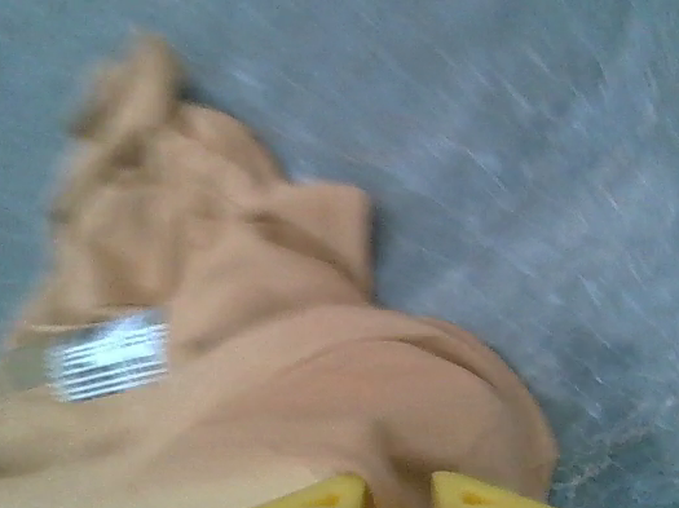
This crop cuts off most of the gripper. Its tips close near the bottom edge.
Input: How far apart are the fingertips and the small white label? Say it as you would aloud.
Output: nineteen centimetres
